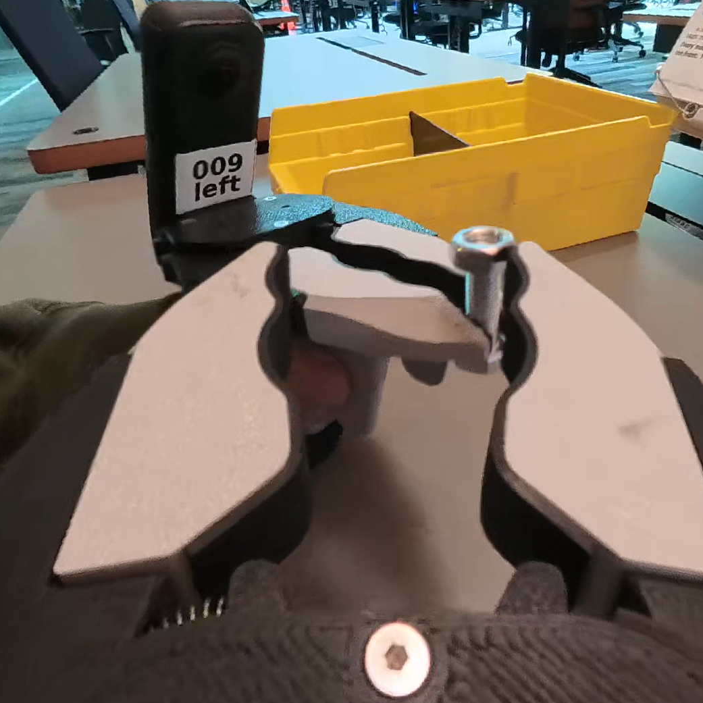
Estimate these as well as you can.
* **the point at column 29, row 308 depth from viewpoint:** 10.4 inches
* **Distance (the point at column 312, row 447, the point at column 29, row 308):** 5.7 inches
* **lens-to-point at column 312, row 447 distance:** 10.8 inches
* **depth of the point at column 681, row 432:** 3.0 inches
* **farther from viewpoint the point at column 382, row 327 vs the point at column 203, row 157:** The point at column 203, row 157
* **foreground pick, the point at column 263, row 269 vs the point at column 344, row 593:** The point at column 263, row 269
